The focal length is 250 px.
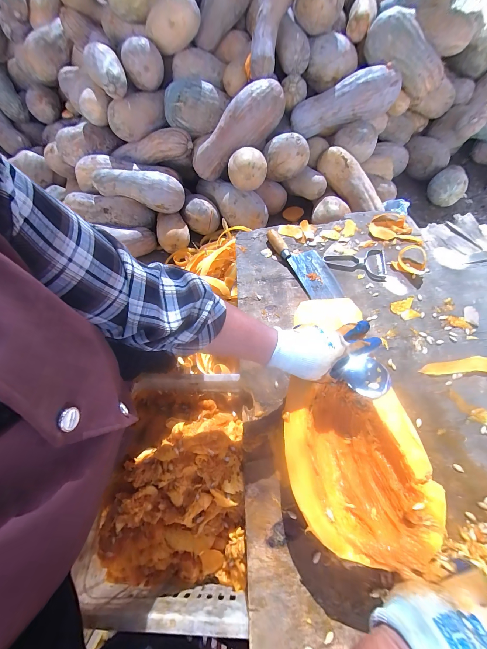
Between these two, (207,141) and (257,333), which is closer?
(257,333)

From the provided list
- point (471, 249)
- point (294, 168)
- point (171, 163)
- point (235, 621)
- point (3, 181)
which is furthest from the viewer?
point (171, 163)

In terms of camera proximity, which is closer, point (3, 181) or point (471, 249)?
point (3, 181)

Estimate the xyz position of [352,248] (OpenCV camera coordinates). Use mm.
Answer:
(290, -202, 675)

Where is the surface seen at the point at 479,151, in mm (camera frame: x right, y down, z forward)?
(1339, -983, 1445)

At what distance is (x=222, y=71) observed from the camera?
1.056 meters

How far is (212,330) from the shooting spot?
32.8cm

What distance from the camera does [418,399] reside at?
45.1 centimetres

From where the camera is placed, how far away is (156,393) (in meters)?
0.578

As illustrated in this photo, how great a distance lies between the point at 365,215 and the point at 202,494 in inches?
31.50

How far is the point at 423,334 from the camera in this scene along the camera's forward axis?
518mm

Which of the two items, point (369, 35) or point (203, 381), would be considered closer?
point (203, 381)

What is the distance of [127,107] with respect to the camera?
100.6 centimetres

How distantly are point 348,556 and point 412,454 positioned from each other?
0.141 metres

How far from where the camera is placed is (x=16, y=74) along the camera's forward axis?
4.242ft

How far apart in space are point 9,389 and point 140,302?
0.437 feet

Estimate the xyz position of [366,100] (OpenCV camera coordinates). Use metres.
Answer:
(0.513, -0.930, 1.057)

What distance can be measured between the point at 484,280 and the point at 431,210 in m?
0.838

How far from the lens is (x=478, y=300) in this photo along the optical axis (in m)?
0.553

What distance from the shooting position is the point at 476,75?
1.295 m

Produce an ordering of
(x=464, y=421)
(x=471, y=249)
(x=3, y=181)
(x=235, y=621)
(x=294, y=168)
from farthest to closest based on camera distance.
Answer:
1. (x=294, y=168)
2. (x=471, y=249)
3. (x=464, y=421)
4. (x=235, y=621)
5. (x=3, y=181)

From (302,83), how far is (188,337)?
1.350m

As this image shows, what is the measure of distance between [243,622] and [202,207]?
1.169 m
